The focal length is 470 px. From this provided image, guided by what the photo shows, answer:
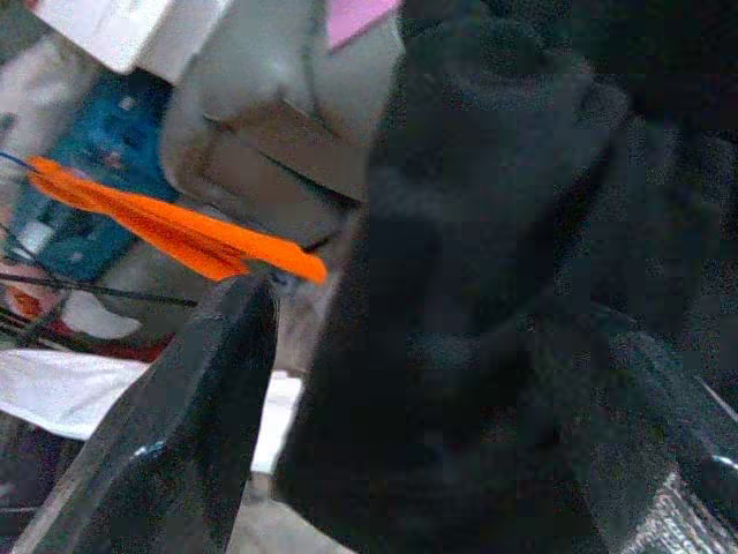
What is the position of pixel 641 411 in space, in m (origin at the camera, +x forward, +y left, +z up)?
(0.066, -0.038, -0.019)

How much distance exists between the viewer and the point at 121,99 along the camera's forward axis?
1.027 m

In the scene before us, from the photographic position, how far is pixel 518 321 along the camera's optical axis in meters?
0.103

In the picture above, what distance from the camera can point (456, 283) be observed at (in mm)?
105

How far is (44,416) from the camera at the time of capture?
2.022 feet

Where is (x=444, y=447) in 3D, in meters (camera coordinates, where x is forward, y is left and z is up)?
(0.110, -0.016, -0.040)

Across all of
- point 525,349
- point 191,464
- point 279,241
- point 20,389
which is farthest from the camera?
point 279,241

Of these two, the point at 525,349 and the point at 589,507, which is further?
the point at 525,349

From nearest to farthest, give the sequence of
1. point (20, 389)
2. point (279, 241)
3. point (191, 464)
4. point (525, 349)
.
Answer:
1. point (191, 464)
2. point (525, 349)
3. point (20, 389)
4. point (279, 241)

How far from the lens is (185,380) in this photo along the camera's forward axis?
6.4cm

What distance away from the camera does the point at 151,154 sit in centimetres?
102.1

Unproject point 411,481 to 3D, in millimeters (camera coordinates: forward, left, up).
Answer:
(113, -9, -49)

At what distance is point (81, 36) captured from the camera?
92.2cm

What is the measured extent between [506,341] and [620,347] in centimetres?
3.1

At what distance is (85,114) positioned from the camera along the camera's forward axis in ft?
3.299

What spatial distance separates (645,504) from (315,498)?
8.2 cm

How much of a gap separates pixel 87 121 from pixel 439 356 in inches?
45.06

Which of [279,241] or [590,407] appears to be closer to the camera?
[590,407]

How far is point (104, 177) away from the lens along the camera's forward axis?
100.4 centimetres

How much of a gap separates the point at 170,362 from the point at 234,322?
0.48 inches
